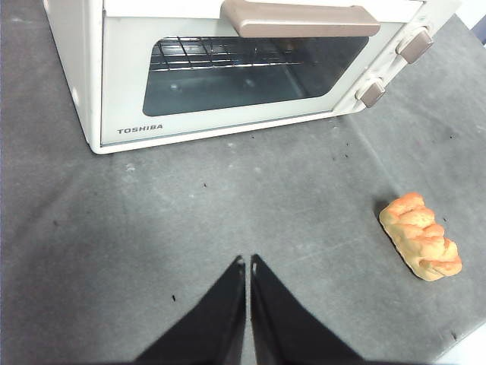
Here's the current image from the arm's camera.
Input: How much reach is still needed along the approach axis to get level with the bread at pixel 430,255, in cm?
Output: 22.3 cm
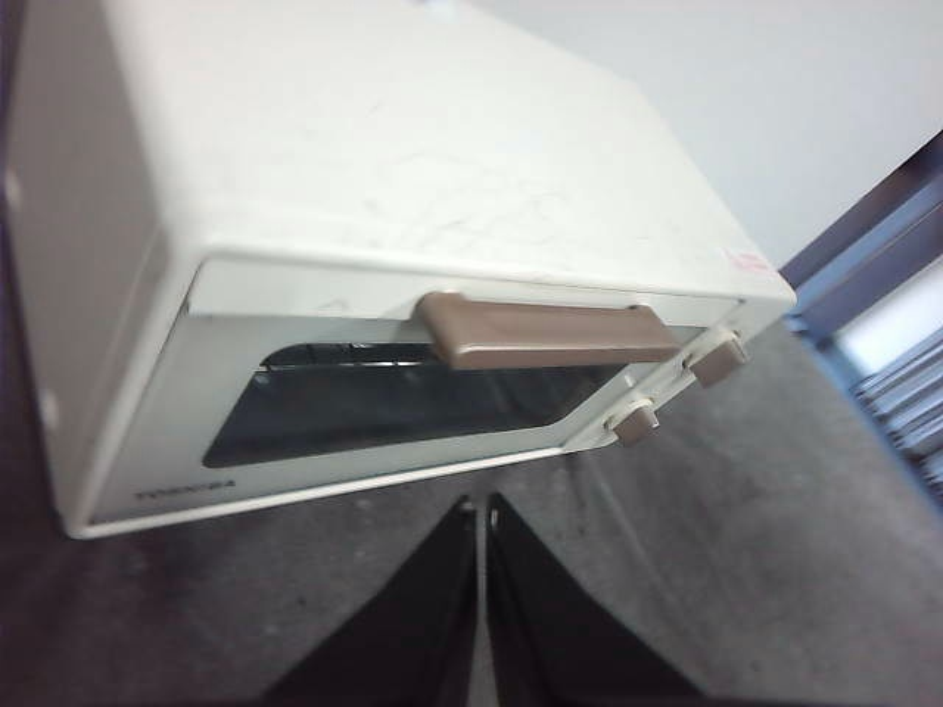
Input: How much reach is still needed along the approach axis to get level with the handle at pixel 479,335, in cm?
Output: 10.1 cm
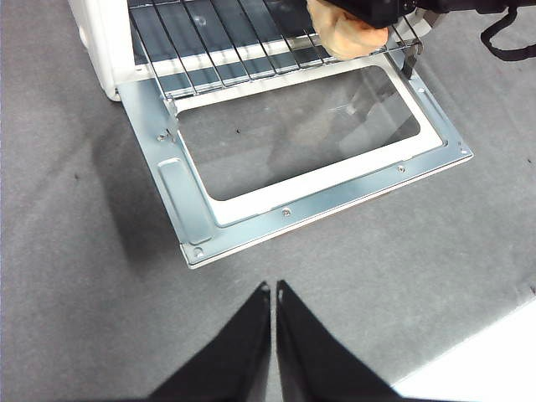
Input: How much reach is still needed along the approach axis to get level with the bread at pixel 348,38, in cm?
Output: 20.8 cm
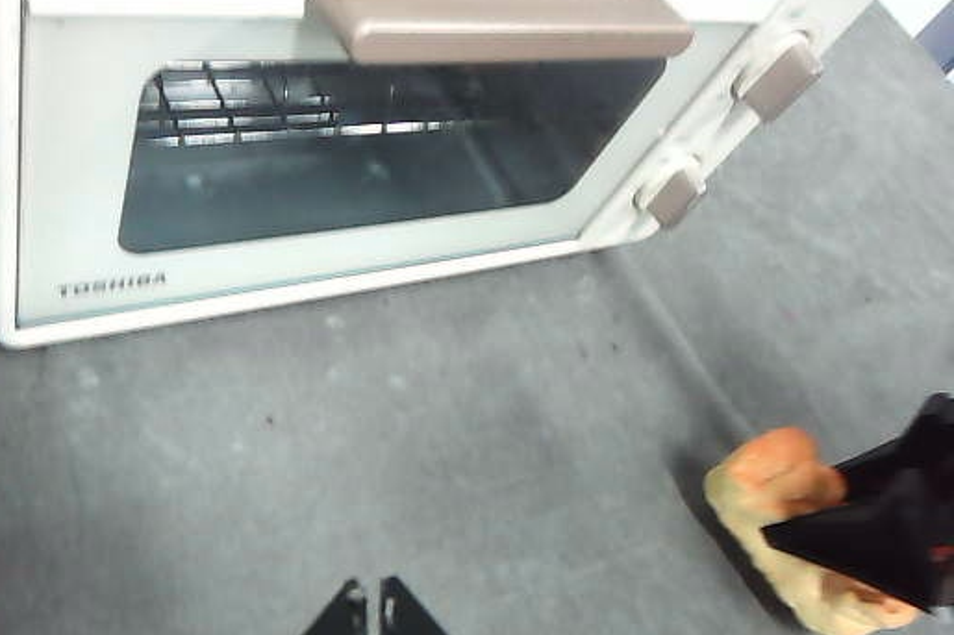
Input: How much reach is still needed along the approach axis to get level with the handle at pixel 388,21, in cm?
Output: 13.2 cm
